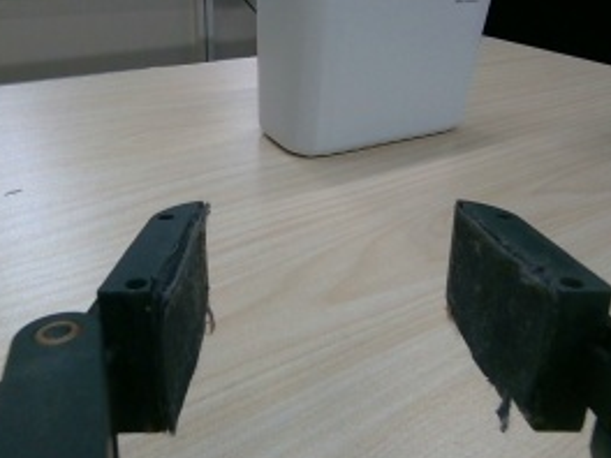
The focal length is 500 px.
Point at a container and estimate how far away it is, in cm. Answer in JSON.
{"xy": [373, 47], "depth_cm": 28.9}
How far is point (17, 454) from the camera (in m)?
0.049
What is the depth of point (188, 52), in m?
1.696
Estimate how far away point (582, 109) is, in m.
0.429
